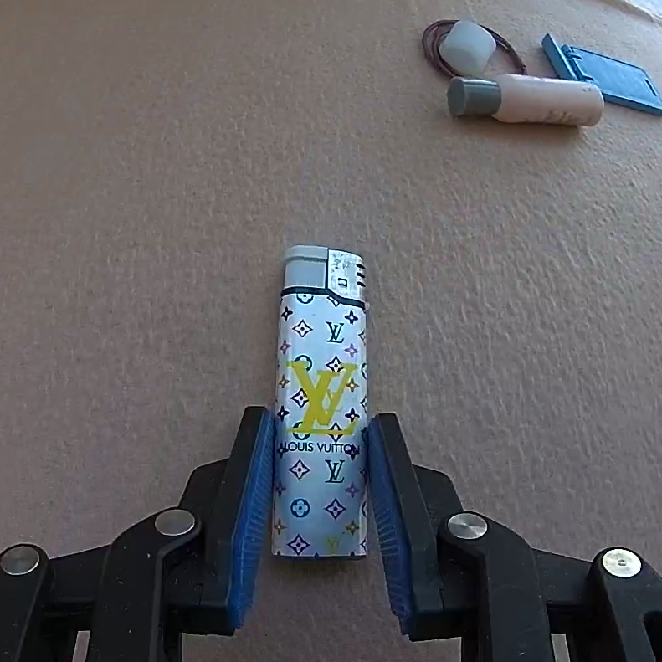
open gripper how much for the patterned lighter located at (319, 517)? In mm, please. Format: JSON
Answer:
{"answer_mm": 22}
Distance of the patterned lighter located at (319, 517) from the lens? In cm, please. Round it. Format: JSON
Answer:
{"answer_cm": 11}
